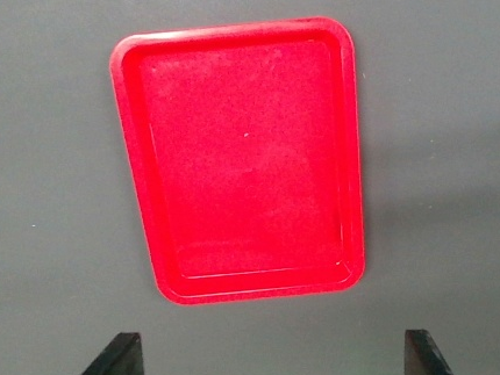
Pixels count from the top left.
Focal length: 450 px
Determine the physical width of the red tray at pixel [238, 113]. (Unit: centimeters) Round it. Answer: Probably around 27 cm.
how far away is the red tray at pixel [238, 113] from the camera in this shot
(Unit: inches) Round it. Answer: I'd say 21 in.
